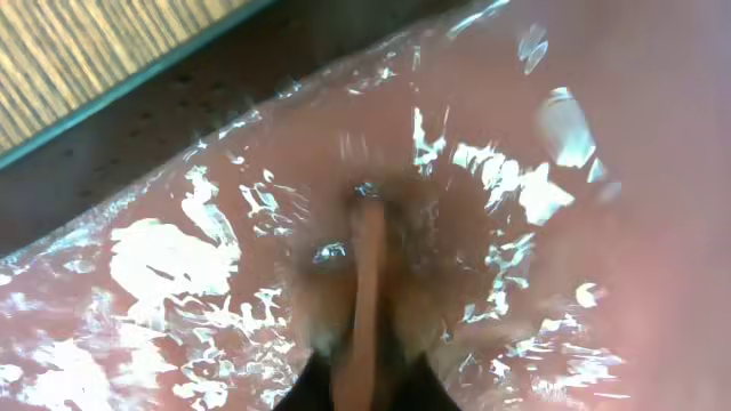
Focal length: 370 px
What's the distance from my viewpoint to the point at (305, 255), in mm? around 89 millimetres
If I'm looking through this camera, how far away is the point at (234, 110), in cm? around 8.0 centimetres
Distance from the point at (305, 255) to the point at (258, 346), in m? around 0.029 metres
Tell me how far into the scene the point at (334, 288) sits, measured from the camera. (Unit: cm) around 9.1 centimetres
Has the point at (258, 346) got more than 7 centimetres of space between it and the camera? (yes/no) yes
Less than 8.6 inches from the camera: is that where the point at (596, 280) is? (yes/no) yes
